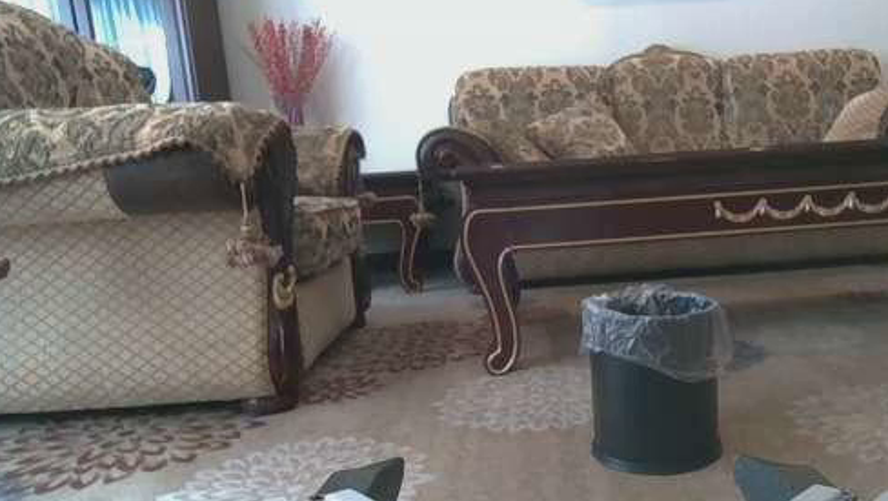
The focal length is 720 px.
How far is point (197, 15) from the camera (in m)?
3.268
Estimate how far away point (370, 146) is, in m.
3.649
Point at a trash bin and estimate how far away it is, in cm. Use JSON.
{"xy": [659, 343], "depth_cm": 110.7}
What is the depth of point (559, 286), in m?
2.938
